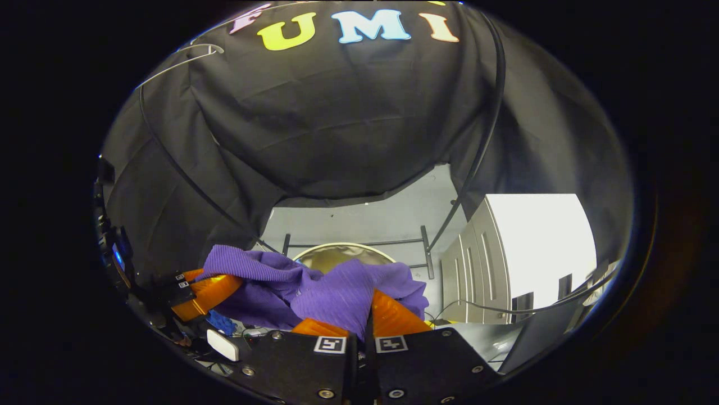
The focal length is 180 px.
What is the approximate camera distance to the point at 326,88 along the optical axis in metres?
0.704

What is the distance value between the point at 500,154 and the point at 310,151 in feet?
3.601

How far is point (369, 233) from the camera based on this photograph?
3.366 feet

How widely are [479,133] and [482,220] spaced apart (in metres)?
0.861

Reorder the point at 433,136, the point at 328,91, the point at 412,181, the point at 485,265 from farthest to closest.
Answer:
the point at 412,181 > the point at 433,136 > the point at 328,91 > the point at 485,265

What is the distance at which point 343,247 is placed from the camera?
0.507 m

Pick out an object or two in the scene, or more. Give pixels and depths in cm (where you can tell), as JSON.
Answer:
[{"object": "hamper", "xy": [337, 253], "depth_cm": 52.0}, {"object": "white cabinet", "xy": [533, 247]}, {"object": "garment", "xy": [337, 290]}, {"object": "low black rack", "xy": [397, 242], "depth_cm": 95.8}]

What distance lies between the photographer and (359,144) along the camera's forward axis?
961mm

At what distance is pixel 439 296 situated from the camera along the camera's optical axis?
71.3cm

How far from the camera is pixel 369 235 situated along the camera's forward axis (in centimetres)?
101.7

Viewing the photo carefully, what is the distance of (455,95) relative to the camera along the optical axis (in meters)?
0.769

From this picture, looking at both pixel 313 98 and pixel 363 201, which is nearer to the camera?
pixel 313 98

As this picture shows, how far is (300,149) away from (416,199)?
0.806 meters

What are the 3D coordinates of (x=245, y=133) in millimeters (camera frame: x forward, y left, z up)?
(810, 672, 487)

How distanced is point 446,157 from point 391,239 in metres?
0.797

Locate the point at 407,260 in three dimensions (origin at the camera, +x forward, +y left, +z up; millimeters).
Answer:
(886, -244, -318)

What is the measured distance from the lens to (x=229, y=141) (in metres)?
0.825
